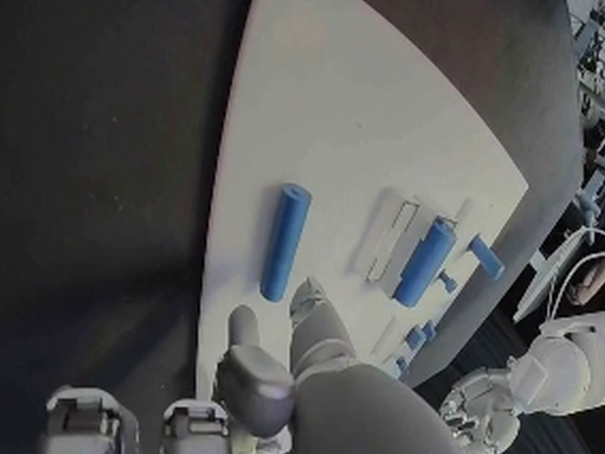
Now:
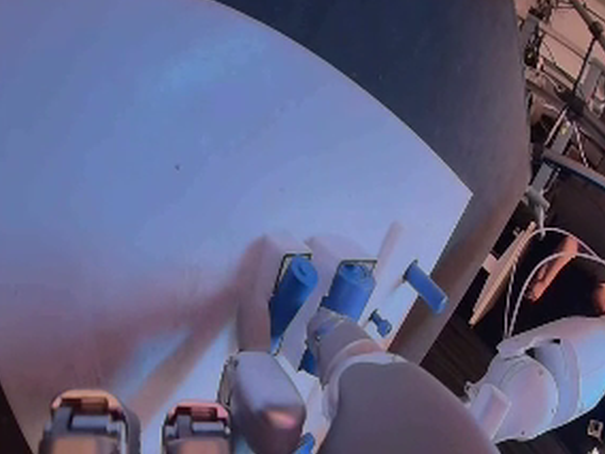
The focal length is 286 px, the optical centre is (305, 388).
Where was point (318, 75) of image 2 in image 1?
[438, 83]
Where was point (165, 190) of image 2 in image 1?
[346, 135]
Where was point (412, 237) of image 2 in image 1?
[479, 213]
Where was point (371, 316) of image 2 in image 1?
[441, 274]
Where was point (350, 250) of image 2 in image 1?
[438, 208]
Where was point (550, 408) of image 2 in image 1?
[582, 386]
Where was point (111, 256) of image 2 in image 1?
[307, 167]
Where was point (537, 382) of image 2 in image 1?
[573, 361]
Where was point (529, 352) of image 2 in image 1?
[567, 335]
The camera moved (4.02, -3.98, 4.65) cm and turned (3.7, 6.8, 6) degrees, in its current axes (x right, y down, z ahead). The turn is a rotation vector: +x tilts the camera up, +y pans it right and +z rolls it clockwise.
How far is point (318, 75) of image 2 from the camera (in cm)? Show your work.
Same point in image 1: (438, 83)
Lens distortion: too large to triangulate
Estimated depth ≈ 8.3 cm
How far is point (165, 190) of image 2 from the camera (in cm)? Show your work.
Same point in image 1: (346, 135)
Lens distortion: too large to triangulate
Estimated depth ≈ 7.6 cm
